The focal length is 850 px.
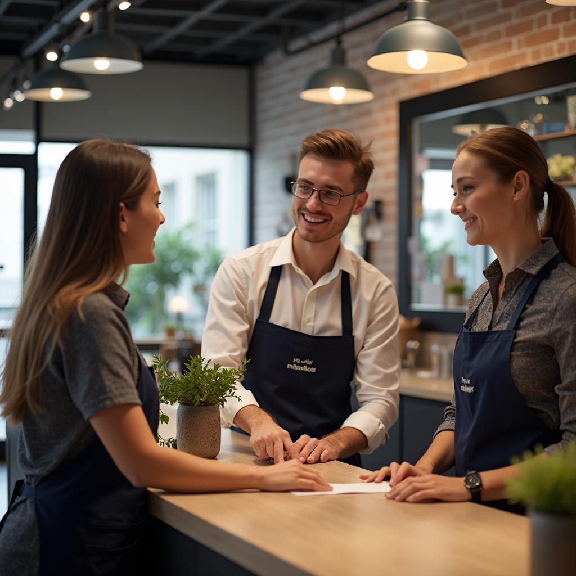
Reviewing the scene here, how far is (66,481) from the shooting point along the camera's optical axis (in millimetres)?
1833

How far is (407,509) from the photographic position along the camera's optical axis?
6.08ft

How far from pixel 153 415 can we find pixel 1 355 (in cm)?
575

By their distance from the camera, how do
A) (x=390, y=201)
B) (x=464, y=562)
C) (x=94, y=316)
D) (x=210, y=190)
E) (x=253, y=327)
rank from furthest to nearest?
(x=210, y=190) → (x=390, y=201) → (x=253, y=327) → (x=94, y=316) → (x=464, y=562)

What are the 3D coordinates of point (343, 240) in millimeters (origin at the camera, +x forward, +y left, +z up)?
(6590, -428, 367)

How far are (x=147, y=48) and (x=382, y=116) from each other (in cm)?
257

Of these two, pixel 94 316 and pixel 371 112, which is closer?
pixel 94 316

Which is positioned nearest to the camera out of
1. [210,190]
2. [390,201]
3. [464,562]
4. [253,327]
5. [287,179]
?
[464,562]

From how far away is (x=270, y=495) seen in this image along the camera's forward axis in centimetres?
196

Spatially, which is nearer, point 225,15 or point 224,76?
point 225,15

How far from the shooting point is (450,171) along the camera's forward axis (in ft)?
18.6

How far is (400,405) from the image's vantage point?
16.1 feet

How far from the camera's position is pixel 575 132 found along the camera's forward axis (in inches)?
180

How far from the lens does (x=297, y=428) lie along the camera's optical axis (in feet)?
8.86

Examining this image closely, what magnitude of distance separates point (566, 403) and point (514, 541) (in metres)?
0.39

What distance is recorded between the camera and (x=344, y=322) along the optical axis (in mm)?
2811

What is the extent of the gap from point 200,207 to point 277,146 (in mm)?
2467

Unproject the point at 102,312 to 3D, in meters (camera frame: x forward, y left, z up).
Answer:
(1.77, 0.38, -0.05)

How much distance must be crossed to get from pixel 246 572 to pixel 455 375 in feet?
2.73

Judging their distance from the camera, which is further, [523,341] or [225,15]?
[225,15]

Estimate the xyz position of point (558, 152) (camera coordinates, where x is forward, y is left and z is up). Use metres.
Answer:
(4.67, -1.48, 0.74)

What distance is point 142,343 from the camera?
721 cm

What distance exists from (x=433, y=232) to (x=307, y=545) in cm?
431
